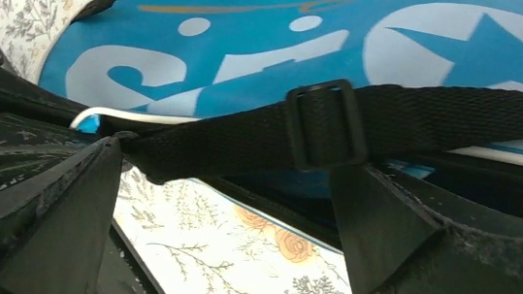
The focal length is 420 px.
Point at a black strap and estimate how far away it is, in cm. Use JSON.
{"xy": [339, 124], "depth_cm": 11.2}
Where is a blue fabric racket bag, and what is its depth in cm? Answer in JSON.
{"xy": [390, 100], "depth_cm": 11.3}
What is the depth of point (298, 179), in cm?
14.8
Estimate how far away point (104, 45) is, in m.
0.26
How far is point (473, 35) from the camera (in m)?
0.17
